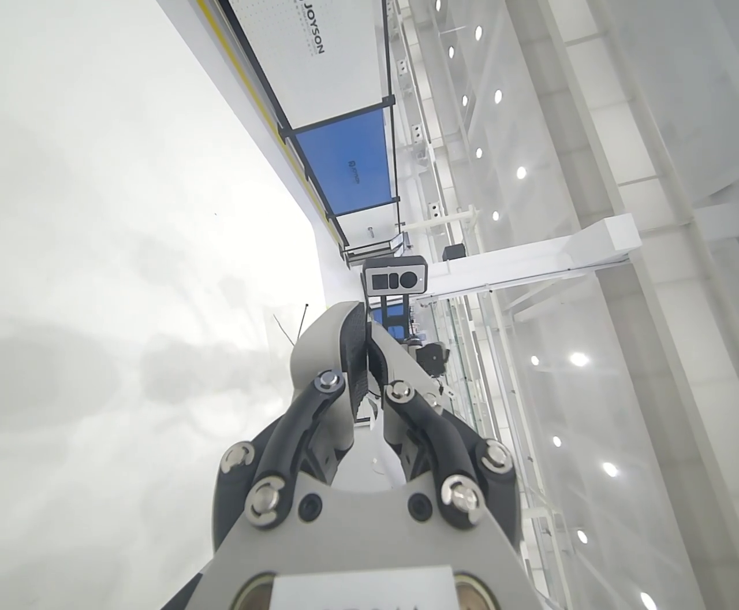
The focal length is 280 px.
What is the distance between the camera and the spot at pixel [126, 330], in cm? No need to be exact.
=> 19 cm
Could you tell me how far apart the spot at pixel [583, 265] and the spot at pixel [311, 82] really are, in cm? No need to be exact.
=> 333 cm
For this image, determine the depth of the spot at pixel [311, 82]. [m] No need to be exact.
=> 1.90 m
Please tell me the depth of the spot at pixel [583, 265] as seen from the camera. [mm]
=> 3016 mm
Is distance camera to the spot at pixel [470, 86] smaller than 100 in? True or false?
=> False
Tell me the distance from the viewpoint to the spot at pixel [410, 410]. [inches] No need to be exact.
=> 3 in
